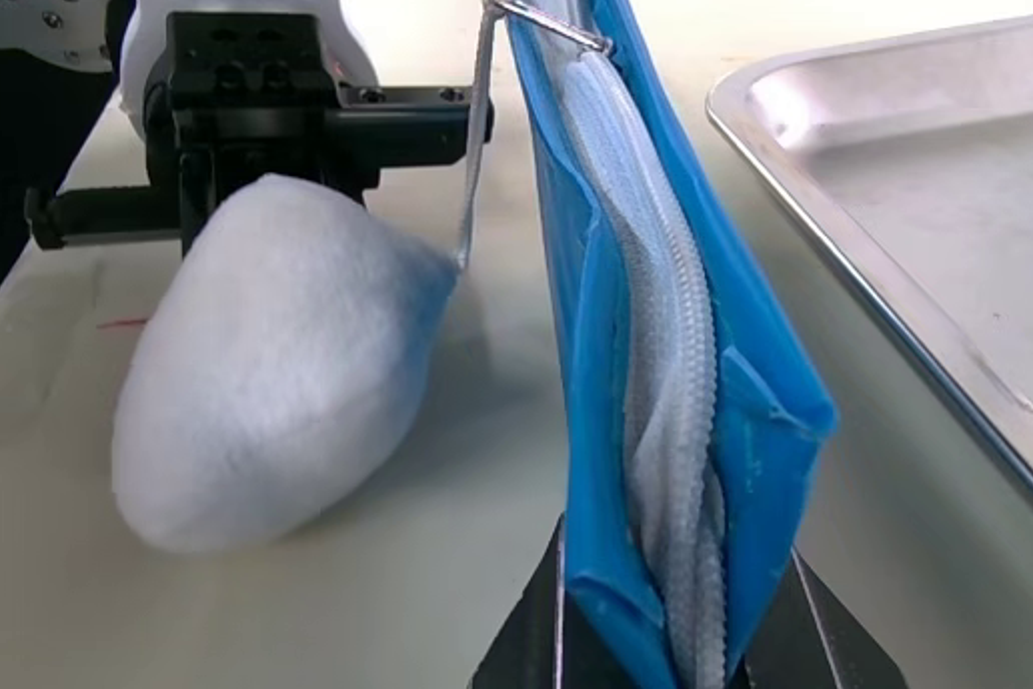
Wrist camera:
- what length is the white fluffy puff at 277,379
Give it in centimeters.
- roughly 7.1 cm
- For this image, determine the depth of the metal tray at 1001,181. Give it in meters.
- roughly 0.241 m
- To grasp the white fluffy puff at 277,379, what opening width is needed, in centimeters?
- roughly 4.8 cm
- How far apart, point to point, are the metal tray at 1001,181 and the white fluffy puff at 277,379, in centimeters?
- roughly 22.6 cm
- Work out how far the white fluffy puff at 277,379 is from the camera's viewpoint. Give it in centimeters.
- roughly 13.2 cm
